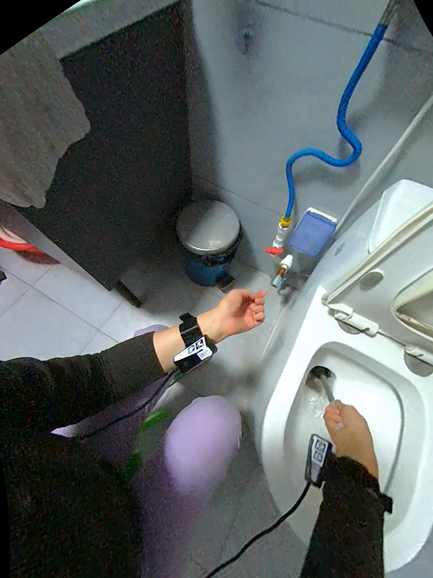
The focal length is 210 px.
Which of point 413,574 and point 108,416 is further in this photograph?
point 413,574

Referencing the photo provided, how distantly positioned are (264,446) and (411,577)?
3.823 feet

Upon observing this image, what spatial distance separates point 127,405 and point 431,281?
0.546 meters

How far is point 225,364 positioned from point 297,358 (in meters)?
0.415

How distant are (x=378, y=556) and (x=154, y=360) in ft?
1.309

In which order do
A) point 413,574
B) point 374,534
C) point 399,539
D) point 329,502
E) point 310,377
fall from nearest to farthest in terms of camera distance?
point 374,534
point 329,502
point 399,539
point 310,377
point 413,574

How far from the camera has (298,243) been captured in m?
0.682

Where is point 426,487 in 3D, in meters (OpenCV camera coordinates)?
(0.417, 0.395, 0.410)

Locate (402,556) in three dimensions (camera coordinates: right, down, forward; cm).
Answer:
(33.5, 48.2, 37.2)

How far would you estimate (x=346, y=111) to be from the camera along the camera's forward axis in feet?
1.292

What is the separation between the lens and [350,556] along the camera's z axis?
0.857 feet

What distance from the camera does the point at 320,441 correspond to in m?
0.360

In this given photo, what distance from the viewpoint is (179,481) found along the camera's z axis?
37.1 cm

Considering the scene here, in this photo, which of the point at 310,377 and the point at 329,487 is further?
the point at 310,377

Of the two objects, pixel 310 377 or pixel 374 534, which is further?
pixel 310 377

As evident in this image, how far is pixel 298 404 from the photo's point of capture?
24.33 inches

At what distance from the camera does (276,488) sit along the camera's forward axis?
0.397 m

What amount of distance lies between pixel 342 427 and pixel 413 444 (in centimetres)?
21.9

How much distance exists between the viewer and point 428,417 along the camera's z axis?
1.499 ft

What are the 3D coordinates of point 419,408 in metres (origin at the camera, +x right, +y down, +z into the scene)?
(0.463, 0.271, 0.469)

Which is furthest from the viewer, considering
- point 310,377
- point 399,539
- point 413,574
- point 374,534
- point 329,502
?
point 413,574

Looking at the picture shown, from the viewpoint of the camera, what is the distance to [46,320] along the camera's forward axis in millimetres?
991

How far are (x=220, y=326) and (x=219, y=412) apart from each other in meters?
0.215
